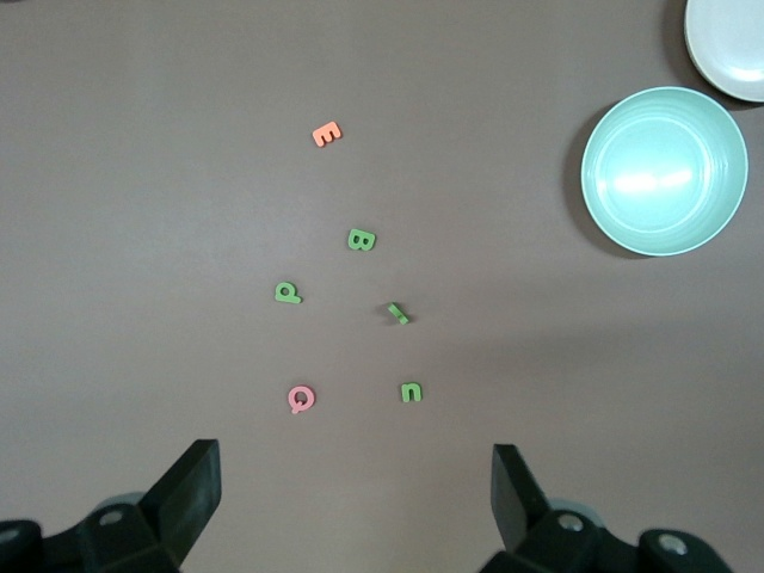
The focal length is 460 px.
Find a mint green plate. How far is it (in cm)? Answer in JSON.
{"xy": [664, 167], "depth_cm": 56.5}
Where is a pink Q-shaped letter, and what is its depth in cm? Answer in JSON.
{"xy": [299, 406], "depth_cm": 59.0}
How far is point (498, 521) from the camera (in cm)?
14.1
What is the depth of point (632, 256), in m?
0.579
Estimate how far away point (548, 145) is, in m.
0.568
